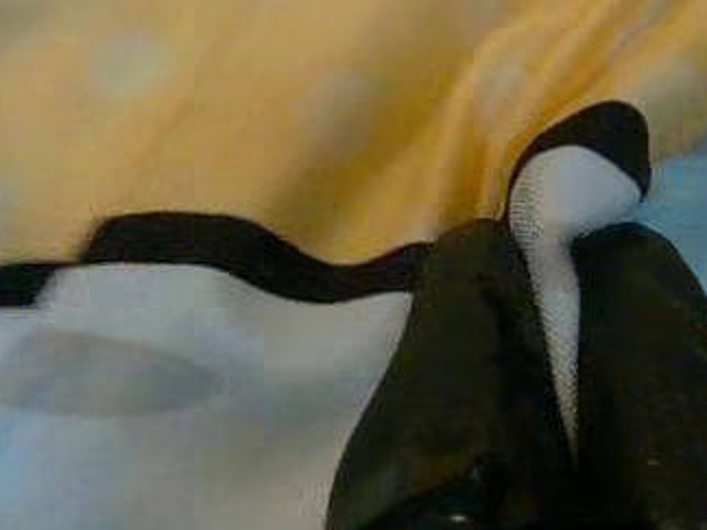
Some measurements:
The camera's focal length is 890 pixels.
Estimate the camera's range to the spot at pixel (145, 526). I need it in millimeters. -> 94 mm
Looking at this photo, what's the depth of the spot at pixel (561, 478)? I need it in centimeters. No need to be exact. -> 7 cm
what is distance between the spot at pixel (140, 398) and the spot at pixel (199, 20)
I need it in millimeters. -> 53 mm
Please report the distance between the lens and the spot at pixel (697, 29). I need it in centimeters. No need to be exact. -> 10 cm
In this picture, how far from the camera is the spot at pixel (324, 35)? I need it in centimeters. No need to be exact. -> 11 cm
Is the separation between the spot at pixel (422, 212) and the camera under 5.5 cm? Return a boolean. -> False
